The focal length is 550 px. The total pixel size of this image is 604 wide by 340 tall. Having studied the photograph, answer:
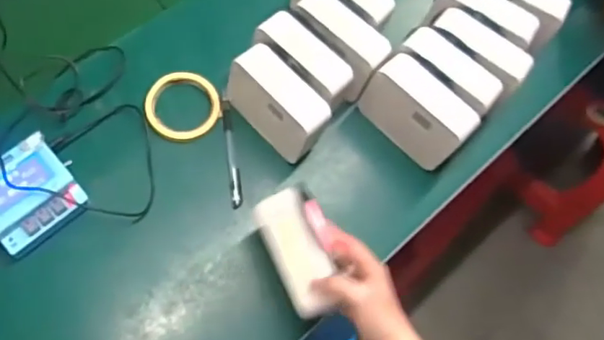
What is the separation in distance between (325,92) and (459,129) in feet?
0.51

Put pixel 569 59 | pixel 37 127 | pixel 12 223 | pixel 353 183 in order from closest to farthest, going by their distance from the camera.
1. pixel 12 223
2. pixel 37 127
3. pixel 353 183
4. pixel 569 59

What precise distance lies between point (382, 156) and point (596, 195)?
2.696 ft

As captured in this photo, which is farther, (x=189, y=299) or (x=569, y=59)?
(x=569, y=59)

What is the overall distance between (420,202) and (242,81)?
27.8 centimetres

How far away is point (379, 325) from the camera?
0.52 meters

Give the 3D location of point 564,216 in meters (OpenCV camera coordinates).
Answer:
(0.617, 0.108, 1.413)

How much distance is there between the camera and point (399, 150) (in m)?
0.74

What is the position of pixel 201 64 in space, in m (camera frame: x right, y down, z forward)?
(-0.134, -0.139, 0.708)

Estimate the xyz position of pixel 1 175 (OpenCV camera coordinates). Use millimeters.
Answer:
(-334, 6, 572)

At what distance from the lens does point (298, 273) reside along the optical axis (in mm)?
551

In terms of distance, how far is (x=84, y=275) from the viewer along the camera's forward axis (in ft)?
1.97

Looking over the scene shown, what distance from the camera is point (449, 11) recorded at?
2.337 ft

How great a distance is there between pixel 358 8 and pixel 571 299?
3.862 ft

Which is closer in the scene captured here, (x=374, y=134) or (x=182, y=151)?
(x=182, y=151)

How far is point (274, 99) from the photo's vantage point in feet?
2.04

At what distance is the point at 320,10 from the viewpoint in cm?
67.1

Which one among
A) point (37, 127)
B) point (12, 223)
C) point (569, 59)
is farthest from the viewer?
point (569, 59)

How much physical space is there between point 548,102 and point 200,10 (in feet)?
1.61

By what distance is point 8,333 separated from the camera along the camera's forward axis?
1.877 feet

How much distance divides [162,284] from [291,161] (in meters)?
0.21

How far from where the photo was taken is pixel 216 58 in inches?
28.10
